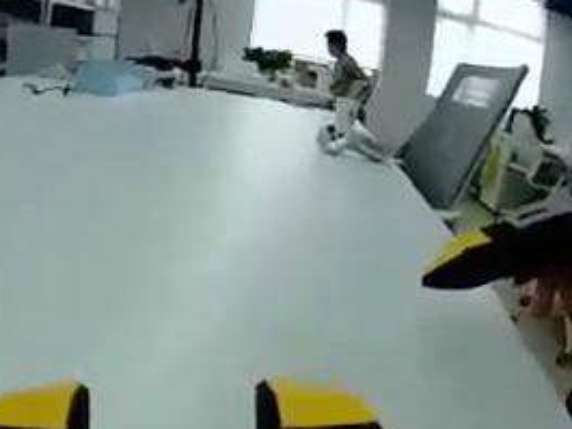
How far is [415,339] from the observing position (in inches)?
10.30

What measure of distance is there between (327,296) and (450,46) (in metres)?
5.950

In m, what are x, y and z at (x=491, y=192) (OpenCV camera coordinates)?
(2.018, -0.173, 4.105)

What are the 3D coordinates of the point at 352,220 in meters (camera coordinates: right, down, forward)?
(0.068, 0.007, 0.458)

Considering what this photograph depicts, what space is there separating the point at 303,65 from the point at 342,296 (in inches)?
141.33

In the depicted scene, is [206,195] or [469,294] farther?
[206,195]

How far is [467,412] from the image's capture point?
20.2cm

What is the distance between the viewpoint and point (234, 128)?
2.980ft

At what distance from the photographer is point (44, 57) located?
231.0 centimetres

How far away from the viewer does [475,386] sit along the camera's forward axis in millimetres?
223

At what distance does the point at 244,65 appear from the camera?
372.7 centimetres

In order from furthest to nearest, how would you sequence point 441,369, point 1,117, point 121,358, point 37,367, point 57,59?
point 57,59 → point 1,117 → point 441,369 → point 121,358 → point 37,367

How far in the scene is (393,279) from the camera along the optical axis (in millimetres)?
342

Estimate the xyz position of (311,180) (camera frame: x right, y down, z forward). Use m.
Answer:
(0.034, -0.044, 0.596)

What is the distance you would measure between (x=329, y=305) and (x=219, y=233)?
11.6 centimetres

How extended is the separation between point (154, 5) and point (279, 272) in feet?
18.087

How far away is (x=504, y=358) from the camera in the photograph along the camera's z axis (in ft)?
0.837

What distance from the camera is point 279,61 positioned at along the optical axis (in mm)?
3645

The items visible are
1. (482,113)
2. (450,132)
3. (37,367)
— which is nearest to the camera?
(37,367)

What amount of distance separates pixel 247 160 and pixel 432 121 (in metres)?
0.767

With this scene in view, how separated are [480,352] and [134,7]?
5703 millimetres

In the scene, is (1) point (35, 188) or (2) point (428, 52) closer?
(1) point (35, 188)

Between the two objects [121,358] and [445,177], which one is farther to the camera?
[445,177]
